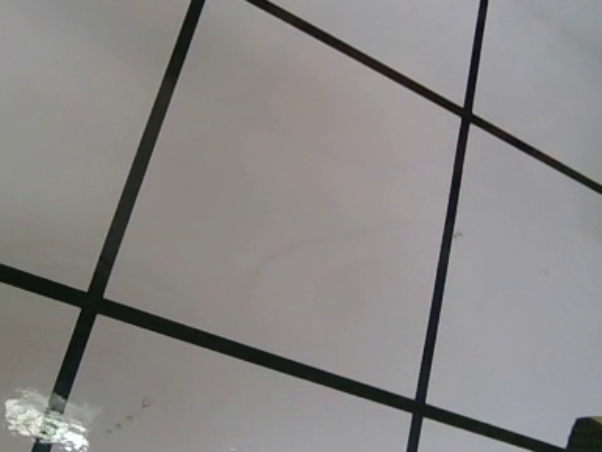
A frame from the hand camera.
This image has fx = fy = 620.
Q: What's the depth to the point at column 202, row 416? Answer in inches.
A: 6.0 in
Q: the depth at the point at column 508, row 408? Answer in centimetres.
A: 20.1 cm
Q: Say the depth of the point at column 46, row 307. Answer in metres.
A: 0.139 m
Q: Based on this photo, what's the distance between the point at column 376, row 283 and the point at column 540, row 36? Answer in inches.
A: 5.1 in
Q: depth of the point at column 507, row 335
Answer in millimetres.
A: 207 mm
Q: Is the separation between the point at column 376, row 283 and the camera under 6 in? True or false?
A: False
